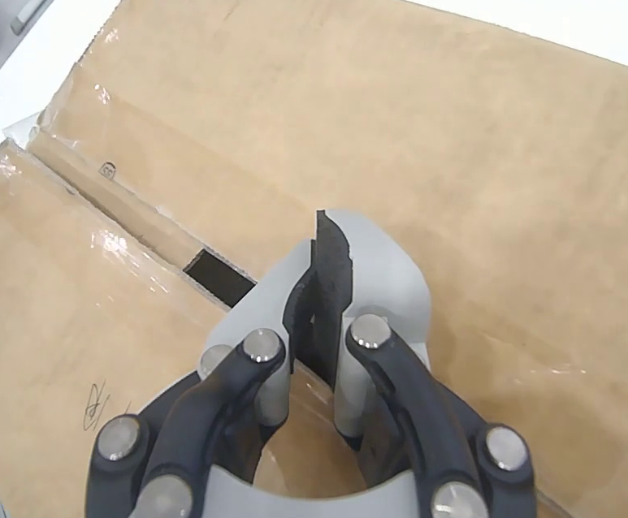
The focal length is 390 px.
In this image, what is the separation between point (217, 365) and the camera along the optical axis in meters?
0.082

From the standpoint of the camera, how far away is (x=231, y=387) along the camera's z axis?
0.253 ft

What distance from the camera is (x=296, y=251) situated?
0.117 meters

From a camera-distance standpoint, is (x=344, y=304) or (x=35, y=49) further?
(x=35, y=49)

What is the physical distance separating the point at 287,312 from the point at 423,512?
0.051m

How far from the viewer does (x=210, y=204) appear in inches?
6.43

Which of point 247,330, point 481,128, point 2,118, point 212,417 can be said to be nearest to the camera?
point 212,417

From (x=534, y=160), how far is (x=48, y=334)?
199 millimetres

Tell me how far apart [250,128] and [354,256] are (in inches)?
3.75

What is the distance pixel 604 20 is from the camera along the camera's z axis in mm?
263

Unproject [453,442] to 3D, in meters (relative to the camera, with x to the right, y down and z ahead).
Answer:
(0.024, 0.032, 0.067)

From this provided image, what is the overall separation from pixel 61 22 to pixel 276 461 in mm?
619

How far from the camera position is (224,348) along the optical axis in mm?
88

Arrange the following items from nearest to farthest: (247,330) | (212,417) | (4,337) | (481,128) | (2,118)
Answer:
(212,417), (247,330), (481,128), (4,337), (2,118)

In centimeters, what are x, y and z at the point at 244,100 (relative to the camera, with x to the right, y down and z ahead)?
(-3.2, -7.0, 17.1)

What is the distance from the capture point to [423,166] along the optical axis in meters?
0.144

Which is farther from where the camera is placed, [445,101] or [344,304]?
[445,101]

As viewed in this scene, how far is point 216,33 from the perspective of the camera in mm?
180

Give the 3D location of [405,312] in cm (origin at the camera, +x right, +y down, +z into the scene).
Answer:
(2.2, 1.3, 9.5)

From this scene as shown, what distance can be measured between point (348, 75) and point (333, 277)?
10.0cm

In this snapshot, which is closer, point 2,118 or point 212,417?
point 212,417

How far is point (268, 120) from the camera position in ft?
0.544

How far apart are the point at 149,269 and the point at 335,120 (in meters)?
0.095
